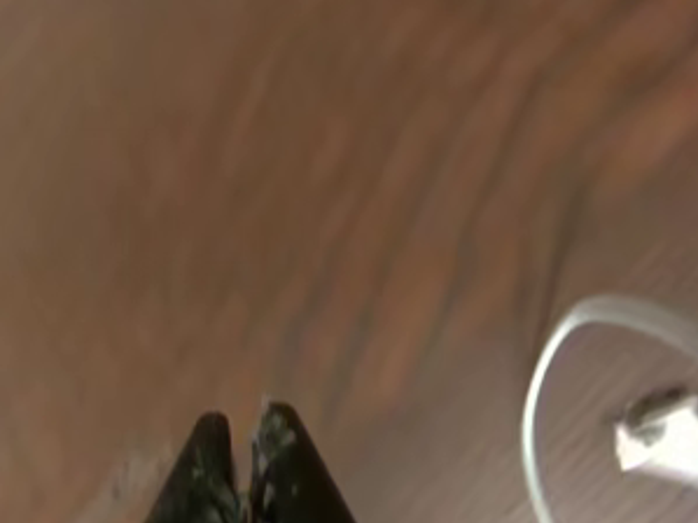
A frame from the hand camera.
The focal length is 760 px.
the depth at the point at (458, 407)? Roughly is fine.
28 cm
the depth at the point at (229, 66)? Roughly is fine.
29 cm
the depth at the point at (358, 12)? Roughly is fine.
27 cm
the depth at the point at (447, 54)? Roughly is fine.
26 cm
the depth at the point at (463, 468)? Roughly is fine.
28 cm
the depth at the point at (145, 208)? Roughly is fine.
31 cm
